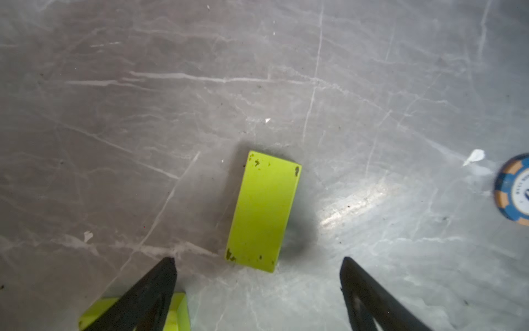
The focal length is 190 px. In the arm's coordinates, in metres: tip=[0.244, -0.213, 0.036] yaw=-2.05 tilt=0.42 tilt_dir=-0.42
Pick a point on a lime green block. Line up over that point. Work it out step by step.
Lime green block: pixel (263, 211)
Going straight down, the gripper lands at: (256, 257)
Error right in the picture ≈ 0.004 m
Error up in the picture ≈ 0.025 m
Picture right, in the arm's axes = (cos(yaw), sin(yaw)) = (cos(-2.05), sin(-2.05)) = (-0.461, -0.887)
Picture up, in the arm's axes = (-sin(yaw), cos(yaw)) = (0.887, -0.461)
Move = error right × picture right + error up × picture up = 0.004 × (-0.461, -0.887) + 0.025 × (0.887, -0.461) = (0.020, -0.015) m
New position = tip + move = (0.244, -0.213) + (0.020, -0.015) = (0.264, -0.228) m
Length of the move = √(0.020² + (-0.015)²) = 0.025 m
Lined up before the move (within 0.02 m)? 0.025 ≥ 0.02, so no
